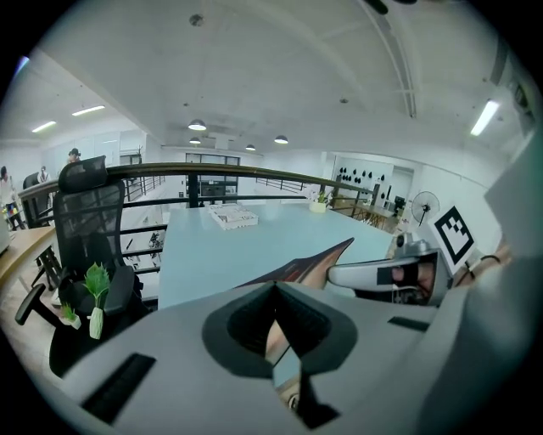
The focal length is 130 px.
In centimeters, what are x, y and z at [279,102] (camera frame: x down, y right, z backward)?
(-369.9, 20.9, -325.5)

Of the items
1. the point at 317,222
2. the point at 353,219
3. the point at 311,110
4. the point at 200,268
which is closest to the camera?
the point at 200,268

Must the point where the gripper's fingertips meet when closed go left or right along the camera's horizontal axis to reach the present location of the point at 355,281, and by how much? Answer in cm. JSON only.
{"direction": "right", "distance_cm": 8.3}

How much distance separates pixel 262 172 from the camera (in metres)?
0.96

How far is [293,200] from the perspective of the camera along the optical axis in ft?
4.22

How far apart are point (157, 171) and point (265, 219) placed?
69.5cm

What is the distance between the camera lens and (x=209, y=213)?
612 mm

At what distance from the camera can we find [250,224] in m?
0.56

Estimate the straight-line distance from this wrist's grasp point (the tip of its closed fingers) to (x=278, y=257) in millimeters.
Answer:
265

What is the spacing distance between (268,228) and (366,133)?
4553 mm

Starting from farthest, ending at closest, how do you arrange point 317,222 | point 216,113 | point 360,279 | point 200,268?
point 216,113
point 317,222
point 200,268
point 360,279

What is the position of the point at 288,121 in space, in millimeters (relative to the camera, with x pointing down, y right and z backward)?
(-3913, 606, -4411)

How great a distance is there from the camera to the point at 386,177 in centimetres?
409.4

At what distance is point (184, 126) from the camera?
4108 millimetres

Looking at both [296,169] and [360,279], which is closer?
[360,279]

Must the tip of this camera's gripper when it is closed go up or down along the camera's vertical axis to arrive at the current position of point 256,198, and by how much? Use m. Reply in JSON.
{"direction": "up", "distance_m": 0.217}

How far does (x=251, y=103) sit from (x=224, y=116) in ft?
5.00

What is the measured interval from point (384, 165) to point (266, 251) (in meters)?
6.29

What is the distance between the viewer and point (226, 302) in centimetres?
6.7

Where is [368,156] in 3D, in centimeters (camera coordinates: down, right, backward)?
(-245.5, 382.1, -412.0)

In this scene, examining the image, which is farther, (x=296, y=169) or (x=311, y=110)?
(x=296, y=169)

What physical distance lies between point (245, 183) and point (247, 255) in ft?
26.14

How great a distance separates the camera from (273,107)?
140.22 inches

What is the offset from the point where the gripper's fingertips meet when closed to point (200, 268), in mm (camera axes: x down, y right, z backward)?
(71, -185, -167)

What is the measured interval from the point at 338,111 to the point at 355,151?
4.910ft

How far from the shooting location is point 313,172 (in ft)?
17.57

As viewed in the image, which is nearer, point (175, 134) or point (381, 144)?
point (381, 144)
